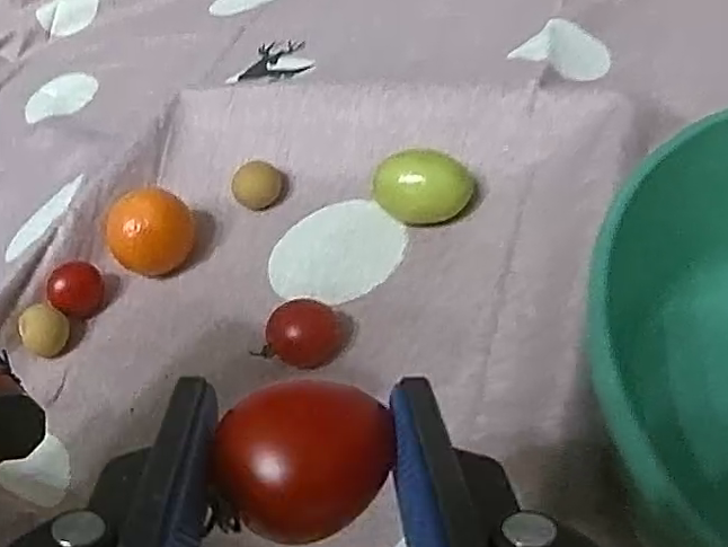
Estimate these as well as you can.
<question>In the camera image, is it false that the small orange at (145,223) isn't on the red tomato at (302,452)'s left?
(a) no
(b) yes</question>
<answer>(b)</answer>
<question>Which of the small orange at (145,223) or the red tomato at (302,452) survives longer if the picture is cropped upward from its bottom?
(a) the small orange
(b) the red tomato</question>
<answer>(a)</answer>
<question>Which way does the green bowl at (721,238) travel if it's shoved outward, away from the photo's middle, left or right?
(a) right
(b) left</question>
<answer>(a)</answer>
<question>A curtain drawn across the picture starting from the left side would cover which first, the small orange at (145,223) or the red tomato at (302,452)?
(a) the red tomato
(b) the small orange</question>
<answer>(b)</answer>
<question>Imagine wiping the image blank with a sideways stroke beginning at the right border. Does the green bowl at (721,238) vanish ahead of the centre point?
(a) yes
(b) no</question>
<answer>(a)</answer>
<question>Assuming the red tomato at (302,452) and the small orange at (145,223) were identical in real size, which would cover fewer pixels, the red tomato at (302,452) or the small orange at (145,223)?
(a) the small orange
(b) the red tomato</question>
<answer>(a)</answer>
